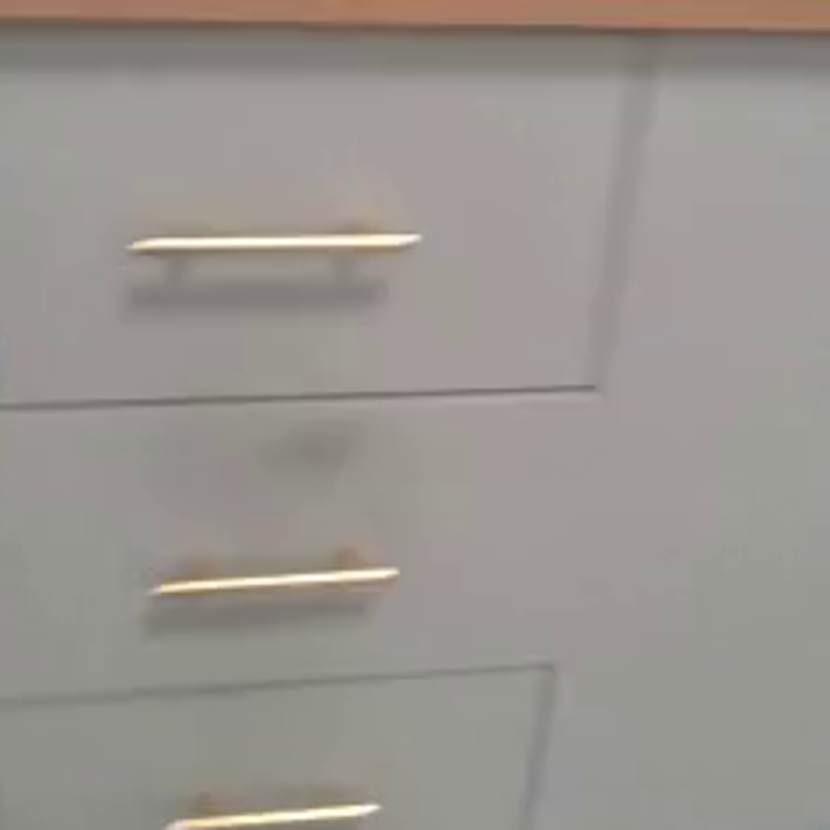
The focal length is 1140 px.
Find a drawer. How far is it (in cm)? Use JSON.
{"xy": [89, 141], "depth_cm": 56.5}
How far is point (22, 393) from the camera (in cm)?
63.3
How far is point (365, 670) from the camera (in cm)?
76.1
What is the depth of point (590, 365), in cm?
66.8
